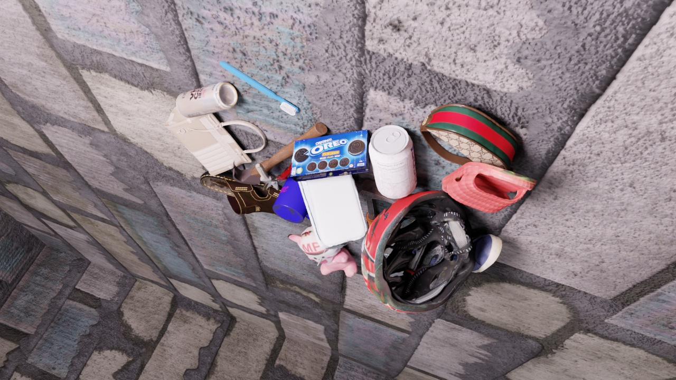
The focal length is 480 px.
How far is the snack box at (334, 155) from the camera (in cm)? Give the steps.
Endpoints: (291, 163), (368, 153)
Physical size ≈ 14.5 cm
Apparent size = √((368 − 291)² + (163 − 153)²) = 78 px
Distance = focal length × physical size ÷ apparent size = 480 × 14.5 ÷ 78 = 89.2 cm
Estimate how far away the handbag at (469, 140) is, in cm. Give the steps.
Endpoints: (423, 120), (514, 156)
Physical size ≈ 16.1 cm
Apparent size = √((514 − 423)² + (156 − 120)²) = 98 px
Distance = focal length × physical size ÷ apparent size = 480 × 16.1 ÷ 98 = 78.9 cm
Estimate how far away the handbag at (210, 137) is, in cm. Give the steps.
Endpoints: (166, 124), (264, 147)
Physical size ≈ 22.3 cm
Apparent size = √((264 − 166)² + (147 − 124)²) = 101 px
Distance = focal length × physical size ÷ apparent size = 480 × 22.3 ÷ 101 = 106.0 cm
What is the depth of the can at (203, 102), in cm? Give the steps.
Endpoints: (176, 107), (237, 92)
Physical size ≈ 12.5 cm
Apparent size = √((237 − 176)² + (107 − 92)²) = 63 px
Distance = focal length × physical size ÷ apparent size = 480 × 12.5 ÷ 63 = 95.2 cm
